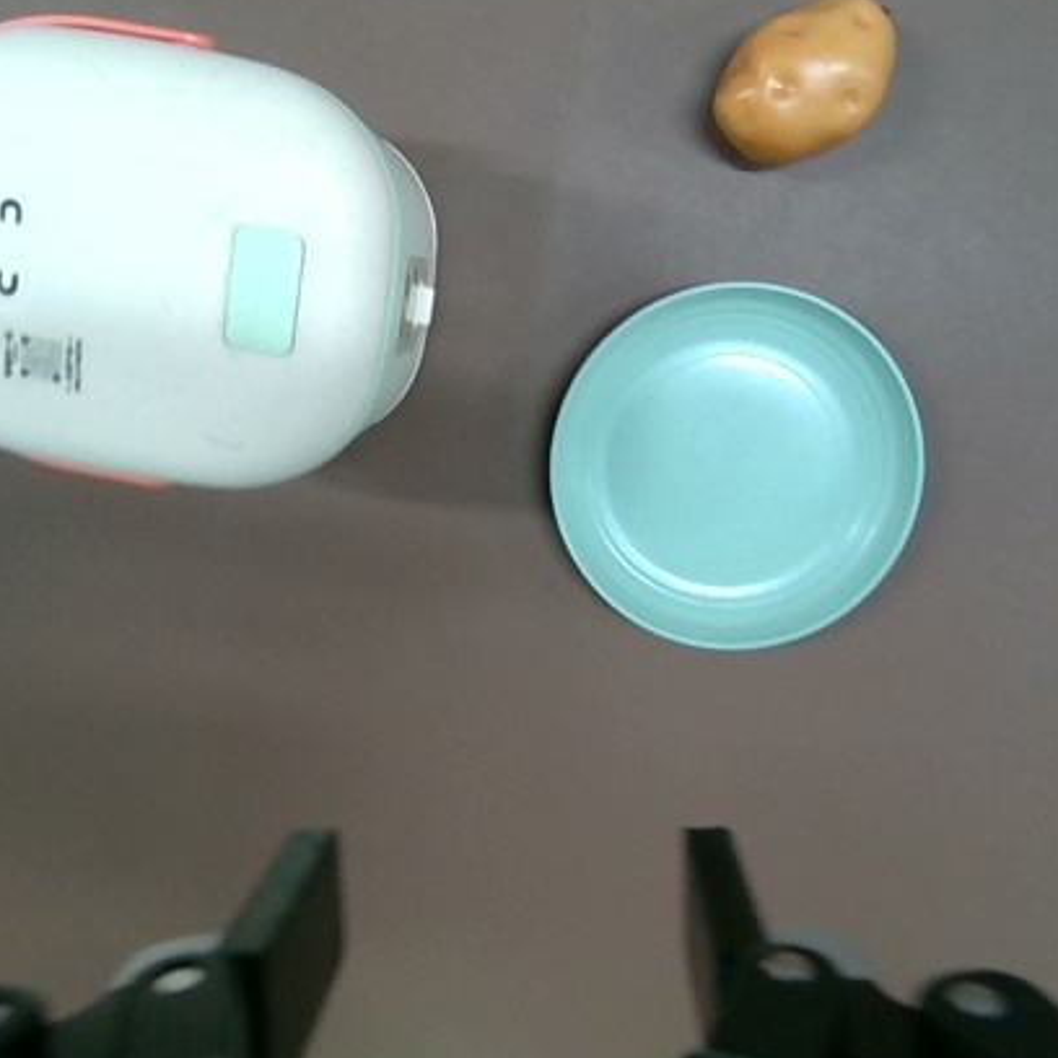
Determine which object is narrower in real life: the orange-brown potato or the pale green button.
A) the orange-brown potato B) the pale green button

B

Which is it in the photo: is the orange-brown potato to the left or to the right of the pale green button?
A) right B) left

A

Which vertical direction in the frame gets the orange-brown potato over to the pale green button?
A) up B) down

B

